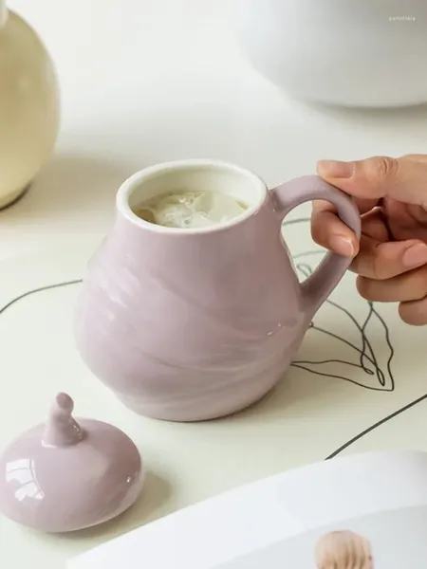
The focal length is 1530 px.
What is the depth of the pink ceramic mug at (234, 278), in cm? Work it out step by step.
Edge pixels: (84, 278), (342, 278)
True size ~ 10.8 cm
Size in pixels = 342 - 84 = 258 px
Distance = focal length * true size / size in pixels = 1530 * 10.8 / 258 = 64.0 cm
